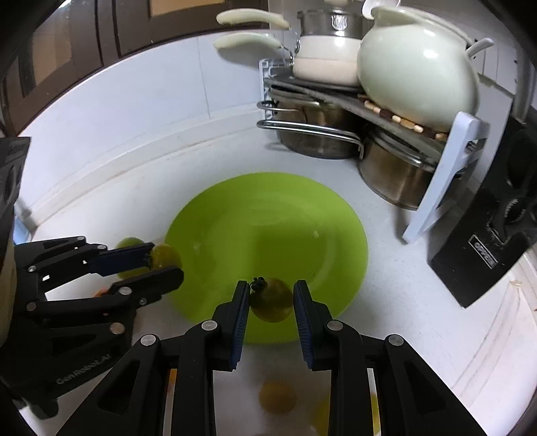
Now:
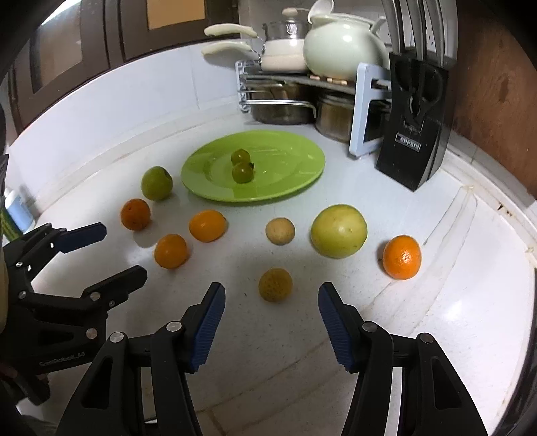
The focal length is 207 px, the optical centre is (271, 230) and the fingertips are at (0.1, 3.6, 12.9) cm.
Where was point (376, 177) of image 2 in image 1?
[427, 282]
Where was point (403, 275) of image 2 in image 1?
out of view
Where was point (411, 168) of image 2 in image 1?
[473, 284]
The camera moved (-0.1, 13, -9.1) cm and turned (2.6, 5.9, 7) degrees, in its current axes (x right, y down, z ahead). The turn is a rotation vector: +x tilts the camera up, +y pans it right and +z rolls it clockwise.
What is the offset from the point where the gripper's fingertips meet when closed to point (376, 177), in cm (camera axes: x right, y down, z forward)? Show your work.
Same point in image 1: (427, 282)
Lens distortion: too large to triangulate
Depth: about 28.6 cm
Right of the camera: about 16.4 cm
Down from the camera: about -8.2 cm
From the fingertips = (right, down, depth) - fingertips = (16.4, -8.2, 28.6) - (0.1, 3.6, 12.9) = (16.3, -11.8, 15.7) cm
Would closing now pinch that exact spot? no
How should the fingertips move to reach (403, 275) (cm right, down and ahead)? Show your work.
Same point in image 1: out of view, so can't triangulate
Depth: about 15.1 cm
Right of the camera: about 11.6 cm
Down from the camera: about 4.0 cm
From the fingertips = (right, down, depth) - fingertips = (11.6, 4.0, 15.1) - (0.1, 3.6, 12.9) = (11.5, 0.4, 2.2) cm
Would closing now pinch that exact spot? no
